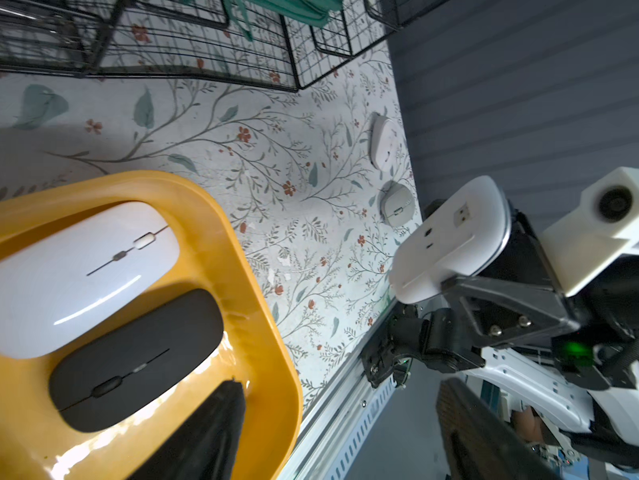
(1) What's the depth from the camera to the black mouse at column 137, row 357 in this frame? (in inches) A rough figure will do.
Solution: Roughly 7 in
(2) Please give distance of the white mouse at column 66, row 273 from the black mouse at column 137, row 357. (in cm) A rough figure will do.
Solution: Roughly 7 cm
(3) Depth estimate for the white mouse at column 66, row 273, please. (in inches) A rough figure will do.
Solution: Roughly 6 in
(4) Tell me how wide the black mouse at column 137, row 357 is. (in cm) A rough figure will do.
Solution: Roughly 5 cm
